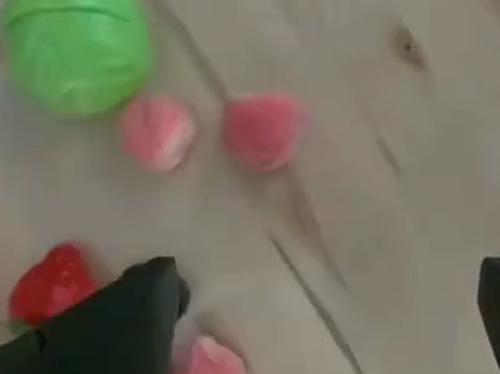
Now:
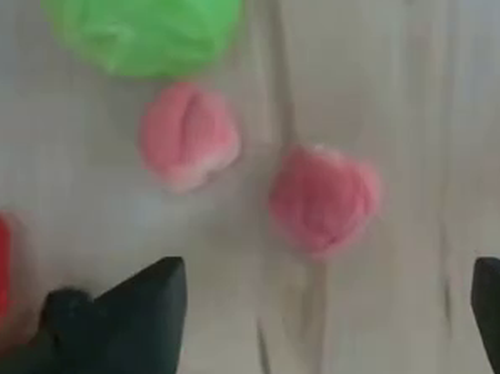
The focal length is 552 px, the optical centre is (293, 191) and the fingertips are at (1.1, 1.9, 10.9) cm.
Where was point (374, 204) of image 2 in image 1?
[300, 115]
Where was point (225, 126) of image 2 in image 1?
[174, 112]
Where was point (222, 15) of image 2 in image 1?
[133, 43]
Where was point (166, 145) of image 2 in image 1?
[144, 143]
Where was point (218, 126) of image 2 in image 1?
[169, 114]
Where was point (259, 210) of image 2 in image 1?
[227, 156]
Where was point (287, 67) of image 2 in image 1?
[202, 53]
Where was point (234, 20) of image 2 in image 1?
[146, 43]
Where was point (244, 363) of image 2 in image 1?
[269, 263]
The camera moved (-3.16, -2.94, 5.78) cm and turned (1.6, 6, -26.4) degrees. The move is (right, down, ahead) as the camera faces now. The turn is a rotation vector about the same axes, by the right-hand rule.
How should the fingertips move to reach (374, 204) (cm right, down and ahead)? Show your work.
Same point in image 1: (300, 115)
Lens distortion: small
Corrected for the turn = (300, 115) rotated by (-1.6, -6, 26.4) degrees = (274, 128)
Disparity in x = 274 - 374 = -100 px
Pixels from centre = 274 - 293 = -19 px
Depth = (focal length × move right - pixels from centre × move ahead) / disparity = (552 × (-3.16) - (-19) × 5.78) / (-100) = (-1744.32 - (-109.82)) / (-100) = -1634.5 / (-100) = 16.3 cm
Right of the camera = (x - centre x) × depth / focal length = (374 - 293) × 16.3 / 552 = 2.4 cm
Down from the camera = (y - centre y) × depth / focal length = (204 - 191) × 16.3 / 552 = 0.4 cm
Offset = (right, down, depth) - fingertips = (2.4, 0.4, 16.3) - (1.1, 1.9, 10.9) = (1.3, -1.5, 5.4) cm
Between the fingers? no
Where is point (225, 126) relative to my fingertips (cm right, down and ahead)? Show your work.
Same point in image 1: (174, 112)
Lens distortion: small
Corrected for the turn = (174, 112) rotated by (-1.6, -6, 26.4) degrees = (160, 67)
Disparity in x = 160 - 225 = -65 px
Pixels from centre = 160 - 293 = -133 px
Depth = (focal length × move right - pixels from centre × move ahead) / disparity = (552 × (-3.16) - (-133) × 5.78) / (-65) = (-1744.32 - (-768.74)) / (-65) = -975.58 / (-65) = 15.0 cm
Right of the camera = (x - centre x) × depth / focal length = (225 - 293) × 15.0 / 552 = -1.8 cm
Down from the camera = (y - centre y) × depth / focal length = (126 - 191) × 15.0 / 552 = -1.8 cm
Offset = (right, down, depth) - fingertips = (-1.8, -1.8, 15.0) - (1.1, 1.9, 10.9) = (-2.9, -3.7, 4.1) cm
Between the fingers? no
